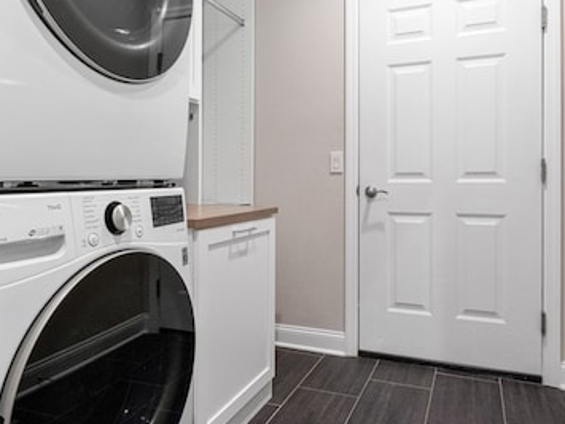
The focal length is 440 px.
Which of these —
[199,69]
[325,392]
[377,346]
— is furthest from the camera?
[377,346]

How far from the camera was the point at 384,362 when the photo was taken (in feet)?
7.88

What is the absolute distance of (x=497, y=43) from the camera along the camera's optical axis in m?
2.09

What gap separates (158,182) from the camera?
1.25m

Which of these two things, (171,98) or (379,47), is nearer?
(171,98)

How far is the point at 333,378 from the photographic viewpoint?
221cm

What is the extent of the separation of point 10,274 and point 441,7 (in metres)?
2.22

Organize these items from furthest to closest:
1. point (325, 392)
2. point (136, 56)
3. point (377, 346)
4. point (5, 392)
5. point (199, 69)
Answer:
1. point (377, 346)
2. point (325, 392)
3. point (199, 69)
4. point (136, 56)
5. point (5, 392)

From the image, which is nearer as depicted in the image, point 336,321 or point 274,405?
point 274,405

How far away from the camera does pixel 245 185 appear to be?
104 inches

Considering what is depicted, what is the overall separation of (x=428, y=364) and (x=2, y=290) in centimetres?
210

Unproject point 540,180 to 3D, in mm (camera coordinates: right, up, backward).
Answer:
(1219, 153, -2083)

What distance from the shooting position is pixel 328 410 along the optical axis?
1.91m

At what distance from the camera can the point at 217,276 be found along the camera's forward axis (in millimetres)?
1511

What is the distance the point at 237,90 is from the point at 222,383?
5.52 feet

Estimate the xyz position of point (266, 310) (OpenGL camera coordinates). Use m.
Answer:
(-0.06, -0.39, -1.86)

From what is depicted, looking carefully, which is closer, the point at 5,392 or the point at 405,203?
the point at 5,392

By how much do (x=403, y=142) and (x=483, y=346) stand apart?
108cm

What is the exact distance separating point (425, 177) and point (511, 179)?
0.40 metres

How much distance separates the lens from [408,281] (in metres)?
2.36

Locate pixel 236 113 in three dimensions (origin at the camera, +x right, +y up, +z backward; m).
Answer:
(-0.28, 0.60, -2.64)

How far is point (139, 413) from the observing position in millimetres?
1092

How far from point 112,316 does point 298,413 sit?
1152 millimetres
